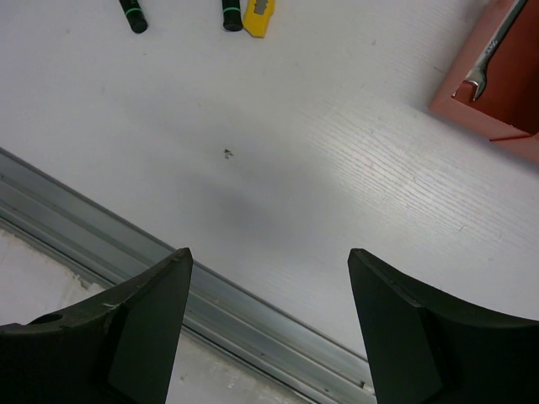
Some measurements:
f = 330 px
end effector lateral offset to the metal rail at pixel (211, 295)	left 6.3 centimetres
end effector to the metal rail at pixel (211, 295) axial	8.0 centimetres
